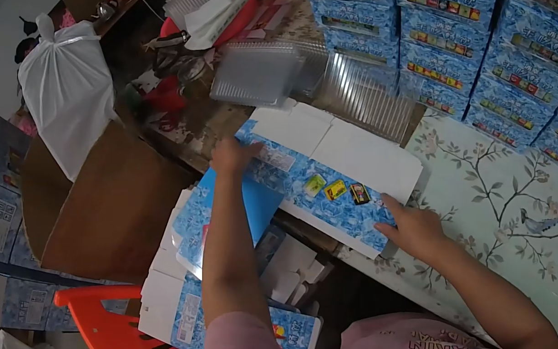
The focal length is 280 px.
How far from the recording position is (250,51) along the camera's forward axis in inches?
25.84

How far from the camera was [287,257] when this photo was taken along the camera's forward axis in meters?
0.637

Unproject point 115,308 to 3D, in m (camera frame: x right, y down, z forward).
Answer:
(-0.915, 0.675, 1.206)

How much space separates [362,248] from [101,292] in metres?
0.741

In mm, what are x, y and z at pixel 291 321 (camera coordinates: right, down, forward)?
(20, 311, 542)

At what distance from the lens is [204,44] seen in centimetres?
67.2

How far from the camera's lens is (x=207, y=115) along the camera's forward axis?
0.734 meters

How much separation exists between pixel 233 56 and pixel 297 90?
194mm

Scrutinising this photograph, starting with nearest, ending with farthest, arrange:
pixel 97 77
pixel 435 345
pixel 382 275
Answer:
pixel 435 345, pixel 382 275, pixel 97 77

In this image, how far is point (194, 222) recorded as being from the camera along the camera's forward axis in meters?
0.565

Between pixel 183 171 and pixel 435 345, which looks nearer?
pixel 435 345

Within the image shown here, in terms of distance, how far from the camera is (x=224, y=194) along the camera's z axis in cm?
44.8

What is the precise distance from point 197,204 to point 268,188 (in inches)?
6.43

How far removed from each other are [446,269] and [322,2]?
19.17 inches

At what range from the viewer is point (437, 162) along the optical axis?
50.5 cm

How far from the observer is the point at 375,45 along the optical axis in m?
0.478

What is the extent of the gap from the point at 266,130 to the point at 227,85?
0.188 m

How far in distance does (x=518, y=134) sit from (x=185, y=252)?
28.76 inches

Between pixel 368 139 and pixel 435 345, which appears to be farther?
pixel 368 139

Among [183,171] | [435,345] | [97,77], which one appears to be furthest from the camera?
[183,171]

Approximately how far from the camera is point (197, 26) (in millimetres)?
701

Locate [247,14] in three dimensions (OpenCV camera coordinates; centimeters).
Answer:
(-11.9, -53.2, 81.9)

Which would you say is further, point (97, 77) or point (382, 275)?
point (97, 77)
